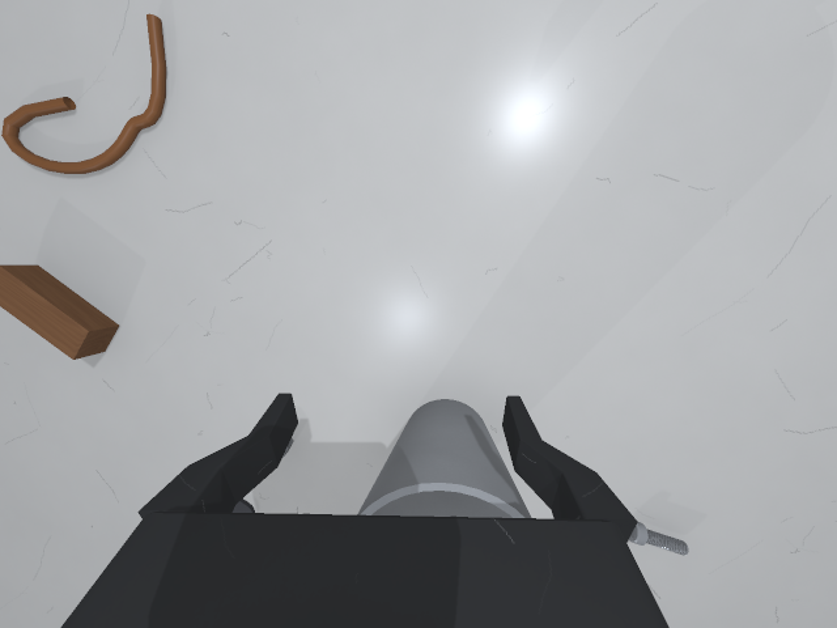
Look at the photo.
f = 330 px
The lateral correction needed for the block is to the left.
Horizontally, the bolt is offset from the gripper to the right.
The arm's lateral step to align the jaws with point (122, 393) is 0.201 m left.
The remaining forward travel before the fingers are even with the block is 0.074 m.
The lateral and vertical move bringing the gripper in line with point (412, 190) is 0.002 m right and 0.070 m up.
